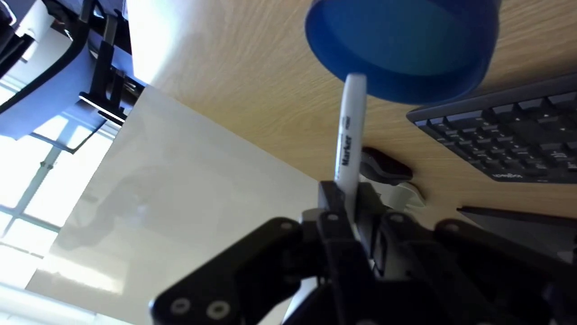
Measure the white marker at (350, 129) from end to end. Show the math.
Physical span ≈ 5.6 cm
Opposite edges: (344, 194), (356, 73)
Apparent span = √((356 − 344)² + (194 − 73)²) = 122 px
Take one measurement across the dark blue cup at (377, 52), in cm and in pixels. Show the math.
Physical span ≈ 7.9 cm
Opposite edges: (313, 52), (492, 52)
Apparent span = 492 − 313 = 179 px
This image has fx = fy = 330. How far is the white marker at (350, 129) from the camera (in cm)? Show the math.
Distance = focal length × physical span ÷ apparent span = 330 × 5.6 ÷ 122 = 15.1 cm
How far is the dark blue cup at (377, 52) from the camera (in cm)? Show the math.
Distance = focal length × physical span ÷ apparent span = 330 × 7.9 ÷ 179 = 14.6 cm
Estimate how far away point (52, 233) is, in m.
3.451
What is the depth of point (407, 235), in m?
0.113
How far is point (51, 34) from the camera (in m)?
3.356
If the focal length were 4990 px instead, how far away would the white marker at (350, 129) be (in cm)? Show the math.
Distance = focal length × physical span ÷ apparent span = 4990 × 5.6 ÷ 122 = 229.0 cm
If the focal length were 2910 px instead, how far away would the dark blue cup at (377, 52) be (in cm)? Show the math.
Distance = focal length × physical span ÷ apparent span = 2910 × 7.9 ÷ 179 = 128.4 cm
